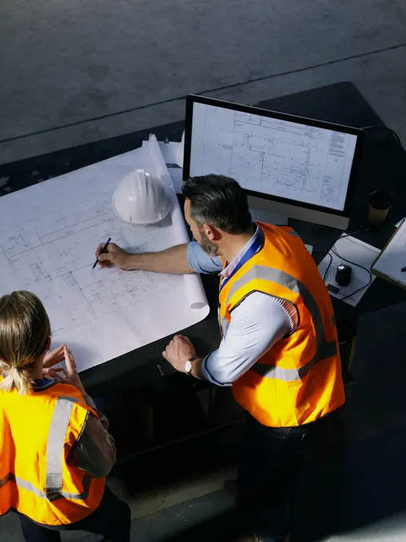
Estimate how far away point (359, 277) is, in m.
2.809
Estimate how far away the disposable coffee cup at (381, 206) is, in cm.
288.3
